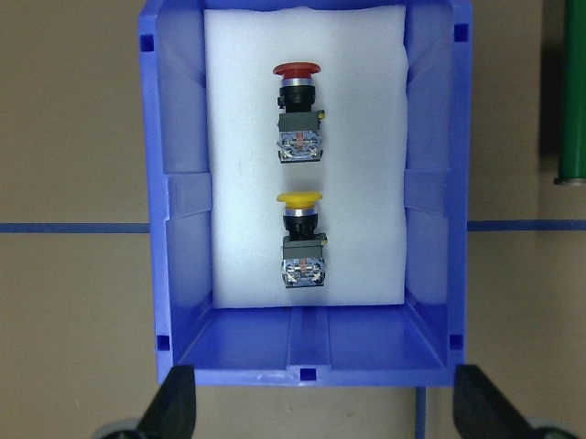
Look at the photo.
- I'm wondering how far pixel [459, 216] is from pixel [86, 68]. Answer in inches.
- ~13.8 inches
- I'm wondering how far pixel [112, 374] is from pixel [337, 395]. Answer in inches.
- ~9.2 inches
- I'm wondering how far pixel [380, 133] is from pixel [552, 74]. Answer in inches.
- ~6.4 inches
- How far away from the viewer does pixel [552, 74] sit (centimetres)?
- ~38.0 centimetres
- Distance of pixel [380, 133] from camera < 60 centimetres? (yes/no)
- yes
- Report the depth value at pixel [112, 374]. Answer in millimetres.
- ~444 millimetres
